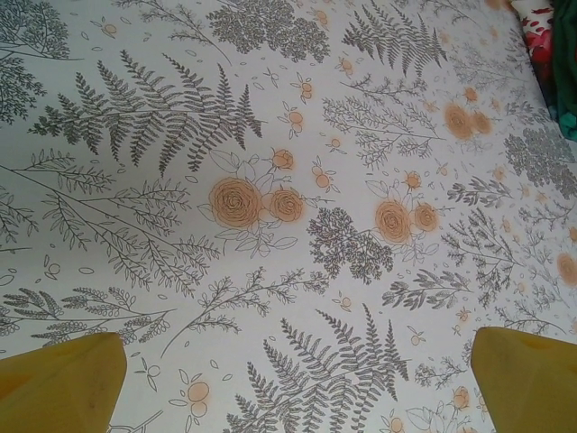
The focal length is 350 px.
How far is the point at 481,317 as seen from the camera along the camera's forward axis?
0.335m

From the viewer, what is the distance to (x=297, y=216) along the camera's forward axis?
0.924 ft

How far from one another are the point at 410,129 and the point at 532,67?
30.7 centimetres

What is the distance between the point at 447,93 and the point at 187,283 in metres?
0.363

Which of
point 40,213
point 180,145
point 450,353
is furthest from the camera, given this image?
point 450,353

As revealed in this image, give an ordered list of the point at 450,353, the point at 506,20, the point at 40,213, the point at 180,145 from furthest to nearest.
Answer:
the point at 506,20, the point at 450,353, the point at 180,145, the point at 40,213

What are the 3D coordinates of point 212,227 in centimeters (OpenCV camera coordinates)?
(-5.6, 0.8, 25.0)

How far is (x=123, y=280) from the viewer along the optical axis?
8.58 inches

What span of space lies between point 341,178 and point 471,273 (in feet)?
0.544

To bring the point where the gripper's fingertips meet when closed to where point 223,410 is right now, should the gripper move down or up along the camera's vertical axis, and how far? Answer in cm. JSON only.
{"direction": "down", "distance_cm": 8.8}

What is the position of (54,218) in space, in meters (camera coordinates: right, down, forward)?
(-0.144, 0.001, 0.212)

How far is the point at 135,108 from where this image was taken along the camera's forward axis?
0.251 m

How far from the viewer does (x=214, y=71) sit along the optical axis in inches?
11.28

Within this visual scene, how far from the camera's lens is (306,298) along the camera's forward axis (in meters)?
0.265

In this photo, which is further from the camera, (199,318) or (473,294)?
(473,294)

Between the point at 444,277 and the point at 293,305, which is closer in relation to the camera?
the point at 293,305

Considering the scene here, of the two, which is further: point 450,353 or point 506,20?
point 506,20

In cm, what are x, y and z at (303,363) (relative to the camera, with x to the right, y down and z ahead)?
(0.8, 10.5, 25.0)

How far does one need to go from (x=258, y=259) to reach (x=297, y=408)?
0.106m

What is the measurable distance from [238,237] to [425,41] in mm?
346

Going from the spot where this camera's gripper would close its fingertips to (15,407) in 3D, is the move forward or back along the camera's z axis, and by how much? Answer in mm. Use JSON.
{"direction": "back", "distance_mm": 34}

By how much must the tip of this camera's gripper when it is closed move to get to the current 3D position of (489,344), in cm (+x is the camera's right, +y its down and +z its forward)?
(4.7, -0.3, -0.8)

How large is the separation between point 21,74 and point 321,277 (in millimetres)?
248

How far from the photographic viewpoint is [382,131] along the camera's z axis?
1.142 ft

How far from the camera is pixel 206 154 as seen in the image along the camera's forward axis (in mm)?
264

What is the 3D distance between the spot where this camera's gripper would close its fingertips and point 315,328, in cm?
17.5

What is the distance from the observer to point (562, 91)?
0.477 metres
